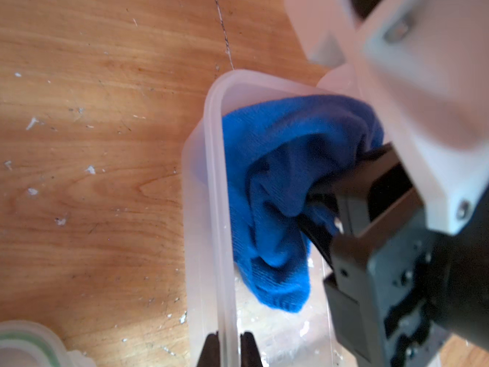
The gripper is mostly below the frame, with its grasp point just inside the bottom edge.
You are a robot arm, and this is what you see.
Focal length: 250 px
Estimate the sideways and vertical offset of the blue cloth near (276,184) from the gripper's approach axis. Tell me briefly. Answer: Shift 25 mm right and 39 mm up.
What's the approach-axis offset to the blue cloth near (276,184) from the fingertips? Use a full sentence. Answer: Ignoring sideways offset, the blue cloth near (276,184) is ahead of the fingertips along the gripper's axis by 58 mm.
